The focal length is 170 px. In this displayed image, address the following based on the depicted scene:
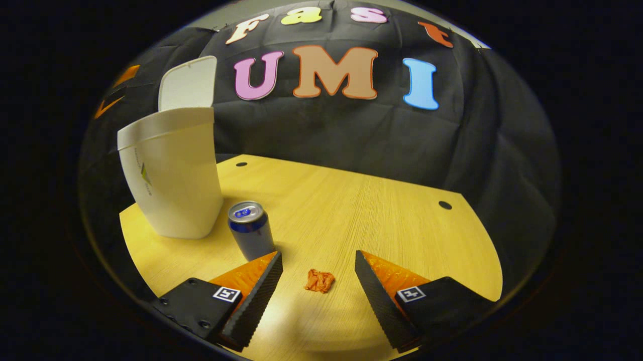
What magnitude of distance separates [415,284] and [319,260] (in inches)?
8.02

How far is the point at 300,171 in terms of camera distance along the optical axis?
25.89 inches

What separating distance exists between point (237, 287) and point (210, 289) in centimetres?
2.0

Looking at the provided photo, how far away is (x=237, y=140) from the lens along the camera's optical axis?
2.610ft

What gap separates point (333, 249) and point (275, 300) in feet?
0.496

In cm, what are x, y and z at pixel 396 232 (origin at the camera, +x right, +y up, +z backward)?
(17.6, -9.2, -34.0)

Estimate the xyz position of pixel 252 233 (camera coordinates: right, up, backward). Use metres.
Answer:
(-0.087, -0.055, -0.200)

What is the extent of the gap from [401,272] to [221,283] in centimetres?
13.0

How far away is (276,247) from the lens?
288 mm

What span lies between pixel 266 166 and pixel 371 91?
23.12 inches

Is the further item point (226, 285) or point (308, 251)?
point (308, 251)

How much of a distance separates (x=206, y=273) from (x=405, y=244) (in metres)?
0.391

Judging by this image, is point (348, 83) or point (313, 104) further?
point (313, 104)

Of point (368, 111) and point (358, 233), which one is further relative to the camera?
point (368, 111)

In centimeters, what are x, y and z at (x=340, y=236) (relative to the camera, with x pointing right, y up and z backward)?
(4.5, -9.2, -32.8)

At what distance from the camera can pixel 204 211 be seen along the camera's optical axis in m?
0.272

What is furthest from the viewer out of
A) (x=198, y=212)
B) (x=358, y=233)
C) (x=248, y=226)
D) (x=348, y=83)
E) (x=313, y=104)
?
(x=313, y=104)

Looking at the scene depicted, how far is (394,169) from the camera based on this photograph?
0.691 m

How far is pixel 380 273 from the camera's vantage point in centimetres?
10.5

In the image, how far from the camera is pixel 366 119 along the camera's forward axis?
0.606 metres

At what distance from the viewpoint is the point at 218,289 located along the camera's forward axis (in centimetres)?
6.8

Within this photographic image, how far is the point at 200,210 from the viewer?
25.6 cm

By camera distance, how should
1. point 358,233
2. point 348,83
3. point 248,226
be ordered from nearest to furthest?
1. point 248,226
2. point 358,233
3. point 348,83
